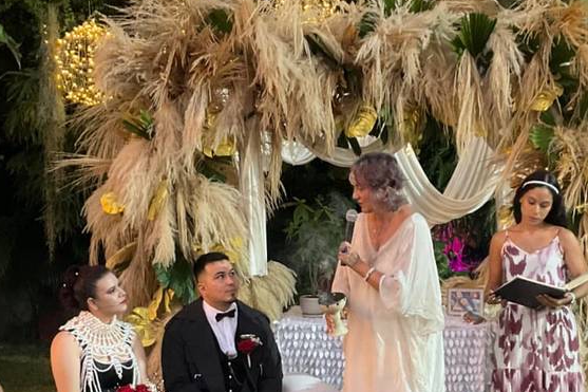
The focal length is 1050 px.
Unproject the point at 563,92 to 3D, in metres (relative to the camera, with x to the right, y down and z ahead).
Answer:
(1.32, -0.51, 5.11)

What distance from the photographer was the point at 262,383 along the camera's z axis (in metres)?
4.82

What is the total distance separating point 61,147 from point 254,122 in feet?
12.8

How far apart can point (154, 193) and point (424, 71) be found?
4.88ft

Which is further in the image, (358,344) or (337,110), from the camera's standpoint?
(337,110)

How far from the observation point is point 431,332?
4.28m

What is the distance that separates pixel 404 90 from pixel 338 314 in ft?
4.81

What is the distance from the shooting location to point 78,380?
13.7 ft

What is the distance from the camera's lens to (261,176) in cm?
584

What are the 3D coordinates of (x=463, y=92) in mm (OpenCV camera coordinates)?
(832, -506, 5135)

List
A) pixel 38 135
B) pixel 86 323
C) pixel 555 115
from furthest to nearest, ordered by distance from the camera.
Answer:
pixel 38 135 → pixel 555 115 → pixel 86 323

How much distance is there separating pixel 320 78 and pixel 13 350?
6.49 meters

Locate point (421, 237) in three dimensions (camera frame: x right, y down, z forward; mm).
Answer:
(518, 167, 4249)

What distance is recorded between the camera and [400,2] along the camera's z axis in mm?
5331

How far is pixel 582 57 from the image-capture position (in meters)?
5.04

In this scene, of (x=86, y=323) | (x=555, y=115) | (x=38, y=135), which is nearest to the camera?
(x=86, y=323)

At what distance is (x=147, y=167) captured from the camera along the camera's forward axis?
17.3 feet

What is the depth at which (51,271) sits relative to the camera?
35.5 ft

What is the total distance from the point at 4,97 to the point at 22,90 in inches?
50.3

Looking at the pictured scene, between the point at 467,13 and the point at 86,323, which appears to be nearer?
the point at 86,323

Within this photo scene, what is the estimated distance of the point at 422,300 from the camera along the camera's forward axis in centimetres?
420

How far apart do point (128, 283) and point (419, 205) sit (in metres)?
2.45

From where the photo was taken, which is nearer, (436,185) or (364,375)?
(364,375)
